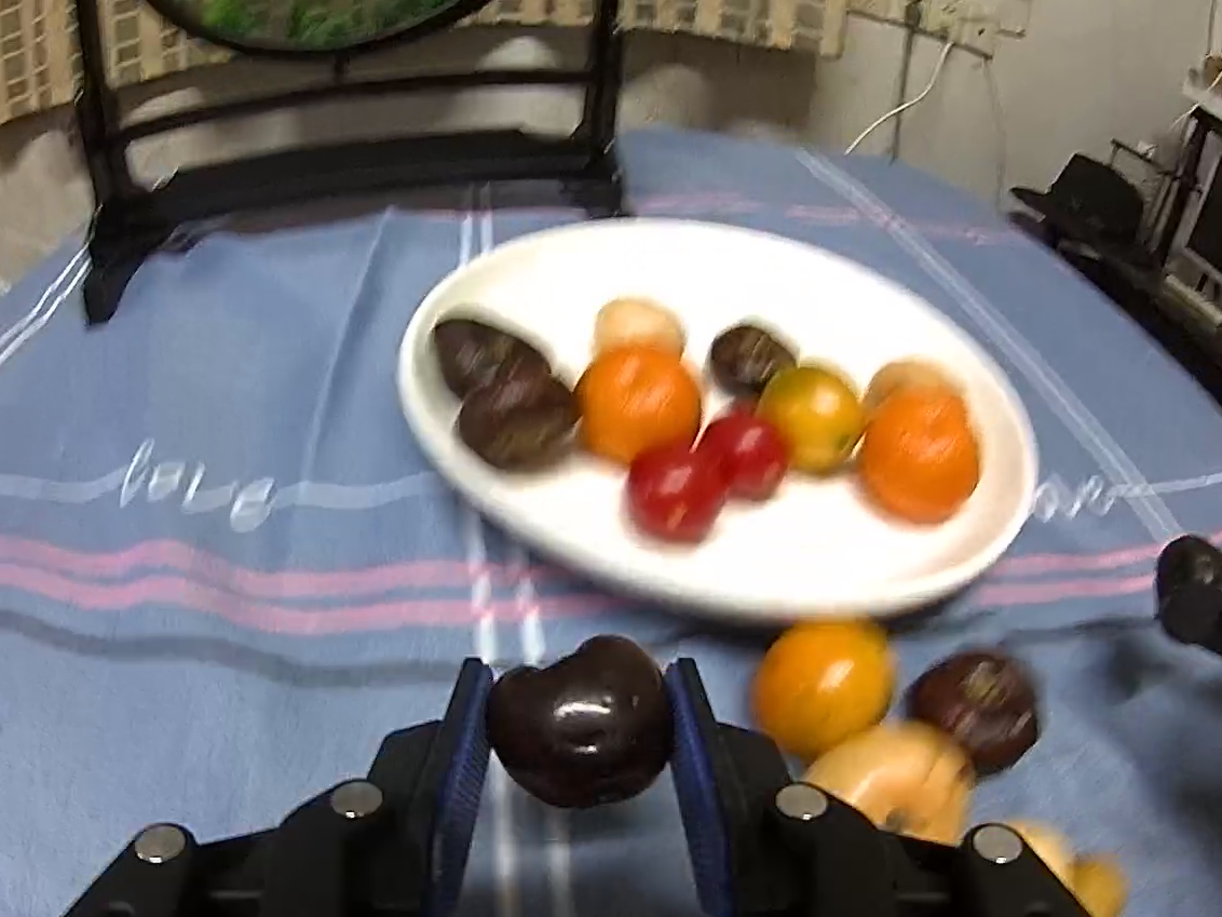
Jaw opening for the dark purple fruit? 3.1 centimeters
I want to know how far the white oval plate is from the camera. It's about 17.6 centimeters away.
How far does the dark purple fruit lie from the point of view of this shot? 10.4 centimeters.
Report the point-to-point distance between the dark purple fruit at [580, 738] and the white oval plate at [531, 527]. Straight line: 8.0 centimeters.
